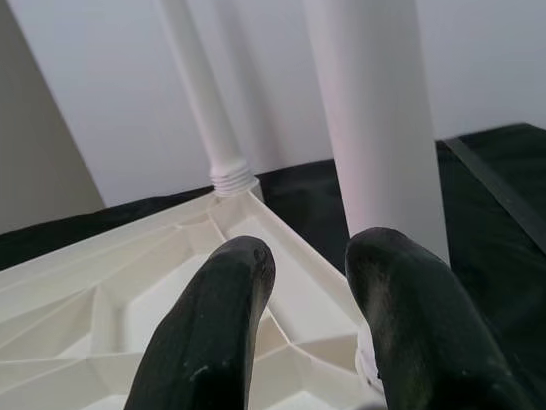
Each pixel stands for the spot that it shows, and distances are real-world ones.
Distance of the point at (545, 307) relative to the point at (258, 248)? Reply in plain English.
23 cm

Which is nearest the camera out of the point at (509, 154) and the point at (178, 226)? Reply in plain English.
The point at (178, 226) is closer.

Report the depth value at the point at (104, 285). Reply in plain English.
Maybe 34 cm.

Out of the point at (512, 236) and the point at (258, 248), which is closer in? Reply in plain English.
The point at (258, 248) is in front.

